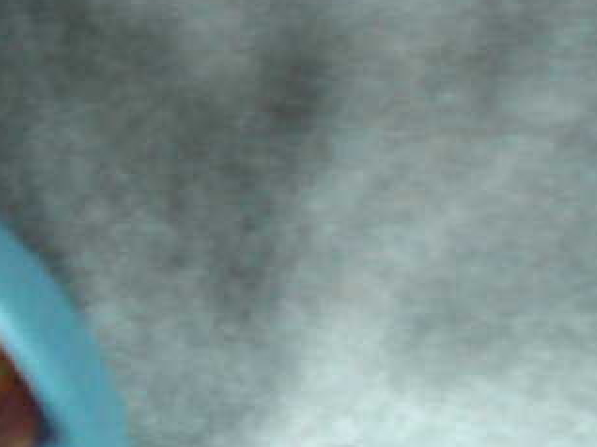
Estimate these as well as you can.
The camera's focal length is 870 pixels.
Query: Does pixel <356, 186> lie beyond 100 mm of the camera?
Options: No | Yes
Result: Yes
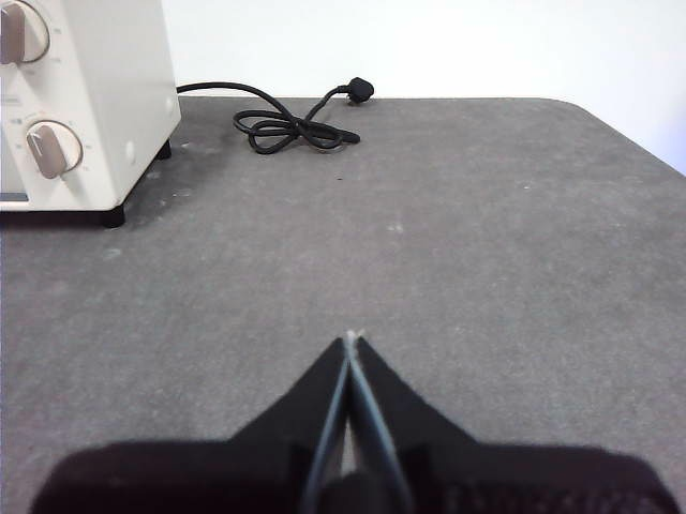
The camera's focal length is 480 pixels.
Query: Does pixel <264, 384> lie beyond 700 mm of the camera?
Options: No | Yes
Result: No
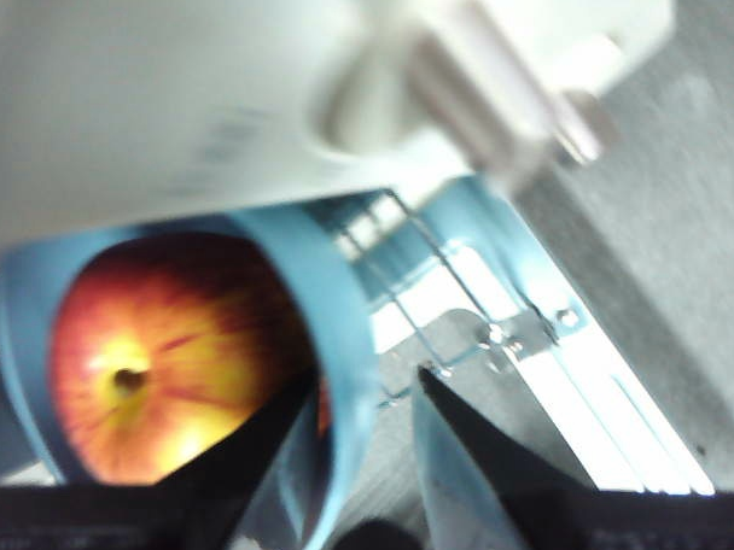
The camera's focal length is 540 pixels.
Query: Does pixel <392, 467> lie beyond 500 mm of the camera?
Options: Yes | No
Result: No
